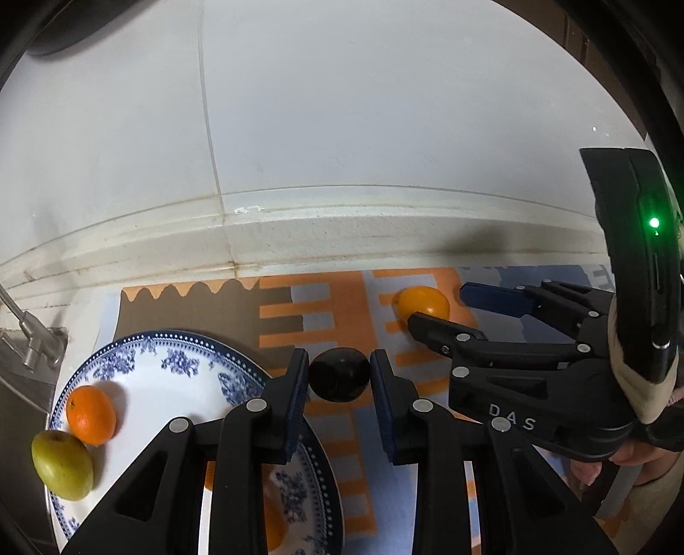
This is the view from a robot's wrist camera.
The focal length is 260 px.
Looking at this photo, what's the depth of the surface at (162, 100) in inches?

4.3 inches

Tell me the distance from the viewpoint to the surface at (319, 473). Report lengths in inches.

4.2 inches

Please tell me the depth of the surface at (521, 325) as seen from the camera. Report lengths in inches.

7.3 inches

